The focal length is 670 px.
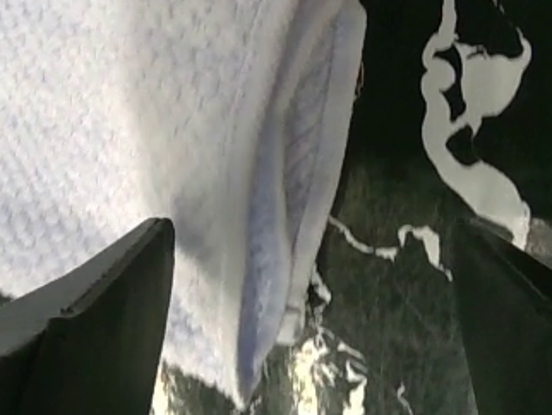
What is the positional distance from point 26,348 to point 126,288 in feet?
0.110

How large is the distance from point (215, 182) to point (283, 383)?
0.086m

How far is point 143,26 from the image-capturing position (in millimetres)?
137

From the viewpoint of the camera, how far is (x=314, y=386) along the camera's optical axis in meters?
0.202

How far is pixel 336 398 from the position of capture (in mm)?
201

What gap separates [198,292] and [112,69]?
0.055 metres

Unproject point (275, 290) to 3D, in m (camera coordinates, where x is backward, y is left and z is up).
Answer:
(-0.163, 0.000, -0.020)

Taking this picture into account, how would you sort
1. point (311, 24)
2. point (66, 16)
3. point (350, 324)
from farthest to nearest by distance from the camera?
1. point (350, 324)
2. point (66, 16)
3. point (311, 24)

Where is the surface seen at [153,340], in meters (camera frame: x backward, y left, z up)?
(-0.136, 0.024, -0.026)

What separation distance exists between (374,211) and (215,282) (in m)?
0.043

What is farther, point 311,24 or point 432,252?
point 432,252

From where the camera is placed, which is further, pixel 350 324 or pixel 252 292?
pixel 350 324

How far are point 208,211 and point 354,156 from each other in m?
0.039

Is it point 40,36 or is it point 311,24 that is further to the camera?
point 40,36

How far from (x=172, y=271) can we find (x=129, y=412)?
0.037 metres

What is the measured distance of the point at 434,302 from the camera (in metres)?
0.175

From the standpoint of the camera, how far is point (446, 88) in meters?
0.148

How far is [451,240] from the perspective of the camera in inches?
6.48

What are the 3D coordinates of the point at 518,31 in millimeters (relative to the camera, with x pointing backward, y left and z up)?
(-137, -52, 37)

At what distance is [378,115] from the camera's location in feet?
0.514

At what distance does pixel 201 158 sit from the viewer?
0.143m

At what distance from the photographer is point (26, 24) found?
15.7 centimetres

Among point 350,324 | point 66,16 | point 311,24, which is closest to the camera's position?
point 311,24
